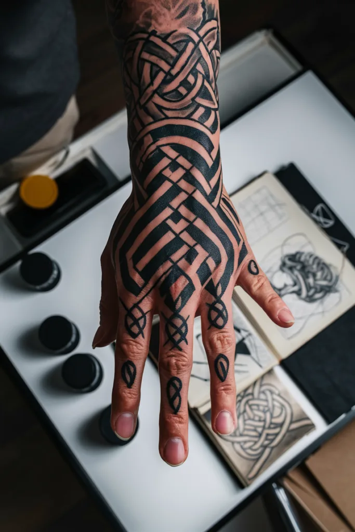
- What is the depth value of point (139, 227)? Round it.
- About 0.48 meters.
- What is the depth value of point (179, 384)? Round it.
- About 0.45 meters.
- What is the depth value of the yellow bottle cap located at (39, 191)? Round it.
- About 0.71 meters.
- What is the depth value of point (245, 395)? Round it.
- About 0.55 meters.
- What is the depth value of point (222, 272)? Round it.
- About 0.47 meters.
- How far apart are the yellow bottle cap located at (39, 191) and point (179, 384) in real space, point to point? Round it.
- About 0.32 meters.
